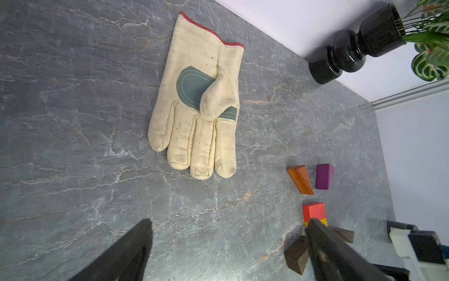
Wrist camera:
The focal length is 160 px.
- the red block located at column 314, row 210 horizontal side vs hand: right
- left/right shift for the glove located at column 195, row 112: left: 4.8 cm
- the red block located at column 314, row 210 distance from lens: 33.7 cm
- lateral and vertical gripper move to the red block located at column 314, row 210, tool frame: right: 18.7 cm and down: 19.2 cm
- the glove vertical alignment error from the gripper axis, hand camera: up: 1.0 cm
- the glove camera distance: 24.8 cm
